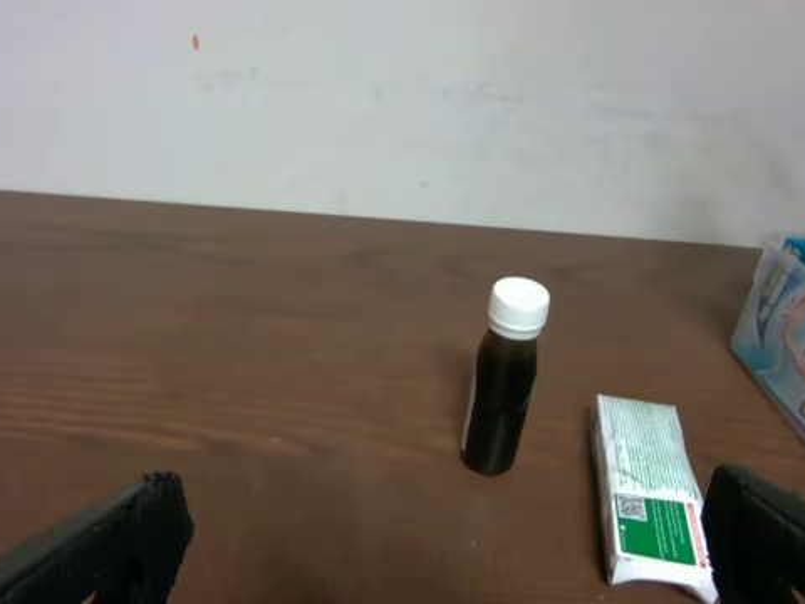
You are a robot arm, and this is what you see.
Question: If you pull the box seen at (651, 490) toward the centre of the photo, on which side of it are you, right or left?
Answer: left

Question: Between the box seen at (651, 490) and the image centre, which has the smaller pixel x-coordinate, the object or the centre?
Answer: the centre

